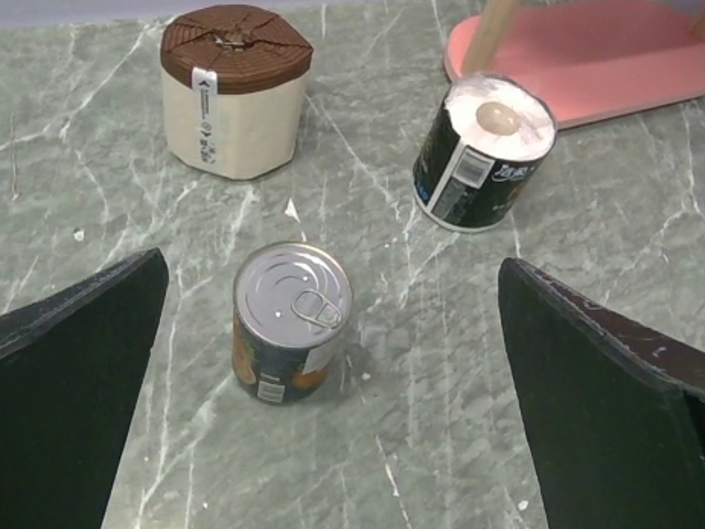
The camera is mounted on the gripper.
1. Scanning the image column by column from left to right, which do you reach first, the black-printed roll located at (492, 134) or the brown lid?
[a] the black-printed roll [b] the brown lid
b
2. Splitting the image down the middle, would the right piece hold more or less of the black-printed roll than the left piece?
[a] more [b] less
a
